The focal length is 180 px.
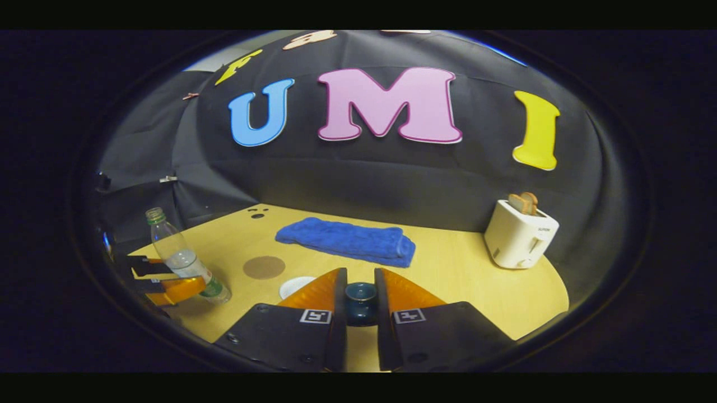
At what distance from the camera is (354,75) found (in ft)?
1.23

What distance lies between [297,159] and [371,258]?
1.331ft

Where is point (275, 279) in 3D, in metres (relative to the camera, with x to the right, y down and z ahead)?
(-0.173, 0.172, 0.312)

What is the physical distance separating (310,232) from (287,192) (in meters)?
0.25

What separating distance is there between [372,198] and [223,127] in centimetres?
72.4

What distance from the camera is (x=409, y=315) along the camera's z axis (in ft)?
0.22

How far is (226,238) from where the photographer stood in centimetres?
43.8

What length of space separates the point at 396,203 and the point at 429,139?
0.23 metres

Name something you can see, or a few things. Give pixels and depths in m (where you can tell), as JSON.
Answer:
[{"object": "wooden table", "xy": [465, 268], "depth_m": 0.343}, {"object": "folded blue towel", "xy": [347, 240], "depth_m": 0.445}, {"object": "white toaster", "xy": [521, 234]}, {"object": "round brown coaster", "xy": [264, 267], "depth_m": 0.344}, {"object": "dark teacup lid", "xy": [361, 296], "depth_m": 0.101}]

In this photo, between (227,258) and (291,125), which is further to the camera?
(291,125)

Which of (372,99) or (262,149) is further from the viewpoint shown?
(262,149)

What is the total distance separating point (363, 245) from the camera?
0.42 meters

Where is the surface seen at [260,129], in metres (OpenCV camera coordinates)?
(-0.341, -0.299, 0.496)

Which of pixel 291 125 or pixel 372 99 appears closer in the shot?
pixel 372 99

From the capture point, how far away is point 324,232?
47.9cm

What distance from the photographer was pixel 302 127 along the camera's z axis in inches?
18.64

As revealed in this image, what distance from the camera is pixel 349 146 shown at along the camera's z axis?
0.47 m

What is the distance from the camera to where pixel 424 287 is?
1.000 ft
